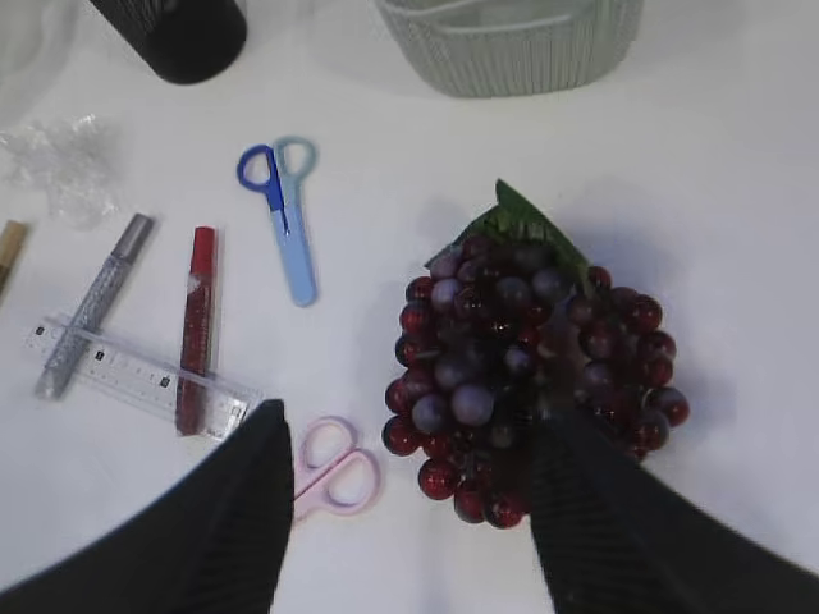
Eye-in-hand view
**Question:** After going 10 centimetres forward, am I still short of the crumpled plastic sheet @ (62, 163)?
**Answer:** Yes

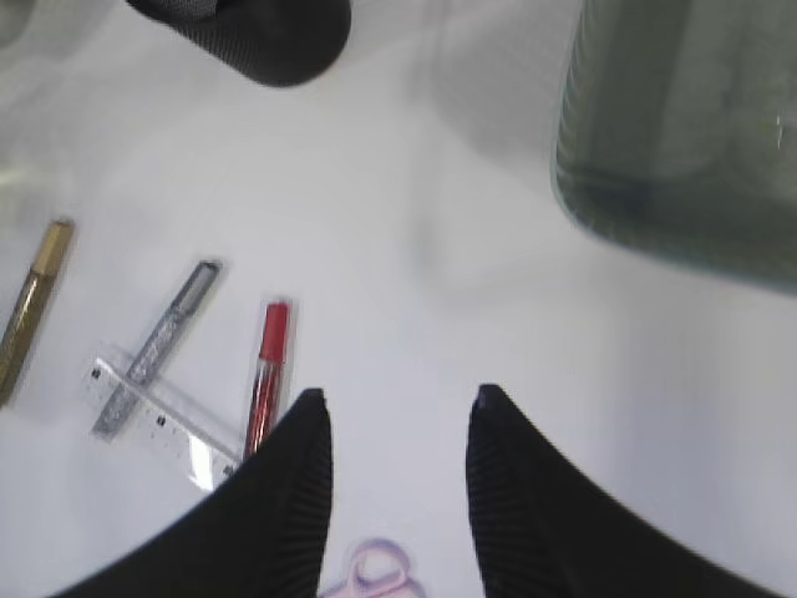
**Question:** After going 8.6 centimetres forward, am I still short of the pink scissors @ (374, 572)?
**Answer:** Yes

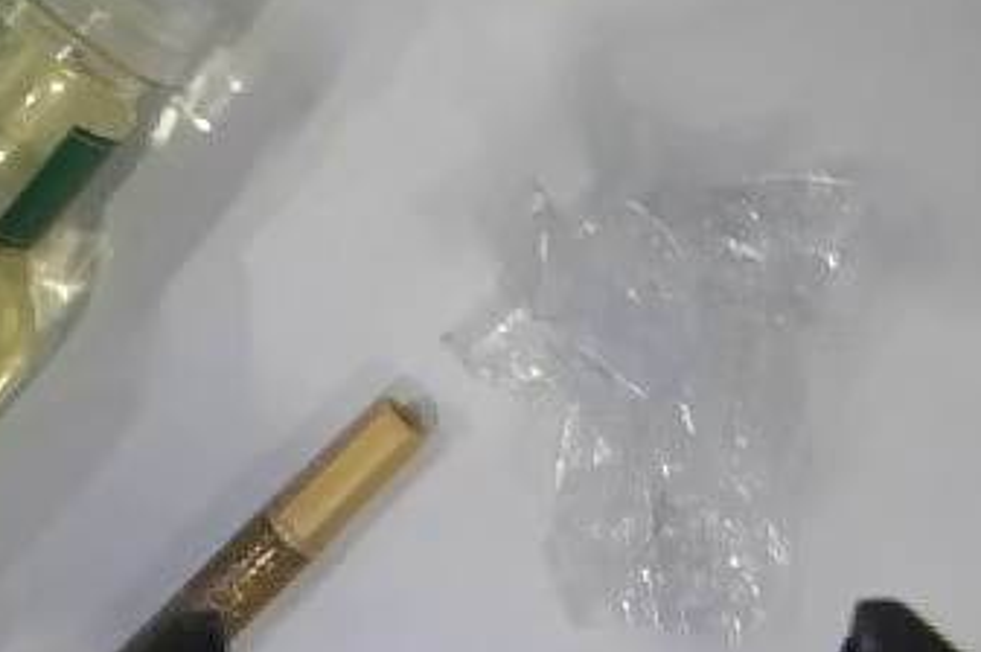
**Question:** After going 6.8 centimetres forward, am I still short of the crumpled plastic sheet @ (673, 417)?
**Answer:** Yes

